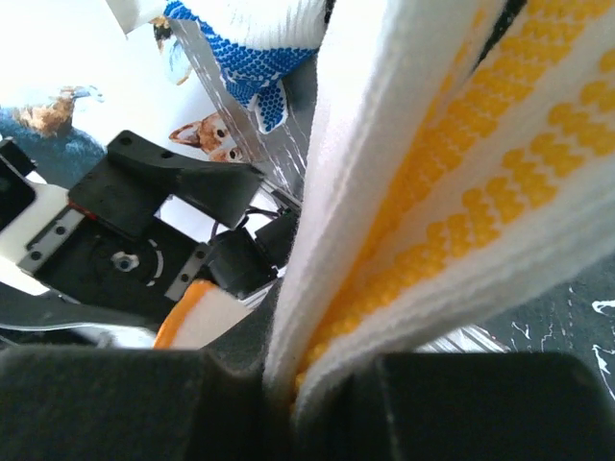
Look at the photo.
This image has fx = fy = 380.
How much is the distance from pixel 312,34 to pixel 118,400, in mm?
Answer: About 178 mm, straight-line.
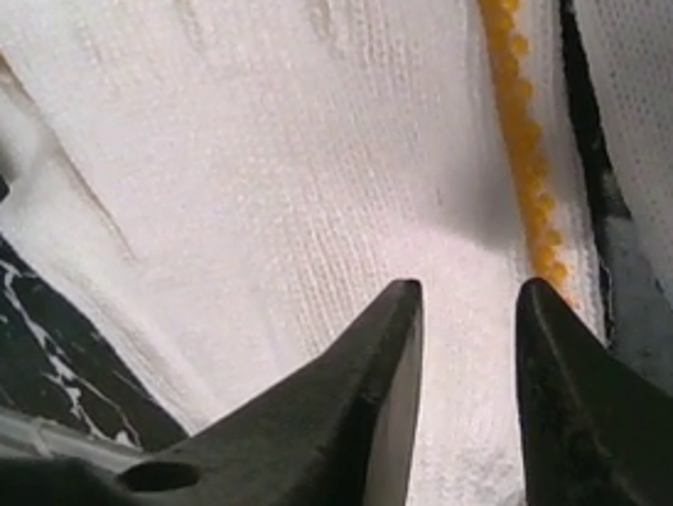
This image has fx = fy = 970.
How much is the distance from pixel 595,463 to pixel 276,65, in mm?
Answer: About 99 mm, straight-line.
